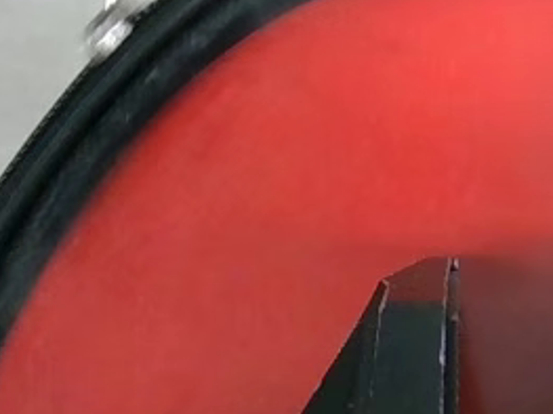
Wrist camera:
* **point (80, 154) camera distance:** 11.4 cm
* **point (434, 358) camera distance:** 7.2 cm
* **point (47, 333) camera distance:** 10.6 cm
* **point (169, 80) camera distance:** 11.9 cm
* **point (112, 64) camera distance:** 11.8 cm
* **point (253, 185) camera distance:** 11.1 cm
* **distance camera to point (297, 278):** 10.4 cm
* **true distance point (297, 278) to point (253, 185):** 1.5 cm
